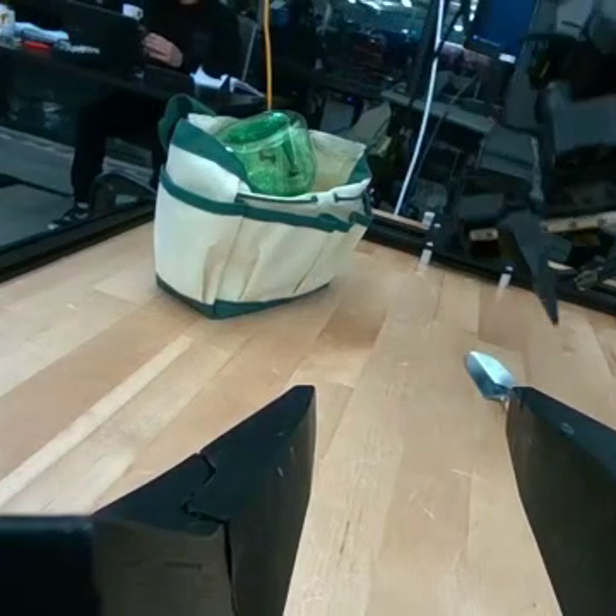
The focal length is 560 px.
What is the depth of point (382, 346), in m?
0.498
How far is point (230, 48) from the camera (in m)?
2.401
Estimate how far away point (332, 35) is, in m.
2.817
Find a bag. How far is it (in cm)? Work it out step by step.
Position in the image: (254, 248)
Edges: (157, 204), (371, 215)
Size in pixels = √((371 - 157)² + (215 - 204)²) = 214 px
True size ≈ 18.8 cm
Distance from the camera = focal length · true size / size in pixels = 560 · 18.8 / 214 = 49.2 cm
